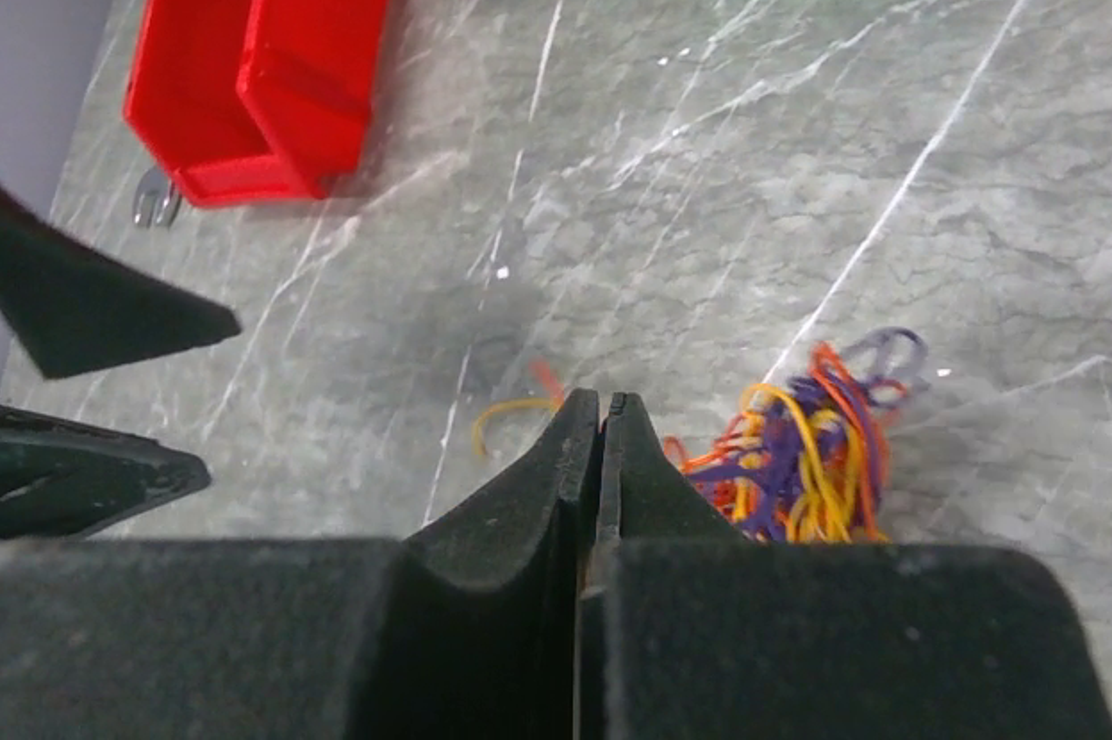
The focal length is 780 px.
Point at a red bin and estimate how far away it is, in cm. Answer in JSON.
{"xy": [250, 84], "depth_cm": 37.2}
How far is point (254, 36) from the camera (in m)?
0.375
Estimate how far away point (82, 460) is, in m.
0.226
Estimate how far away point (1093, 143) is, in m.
0.248
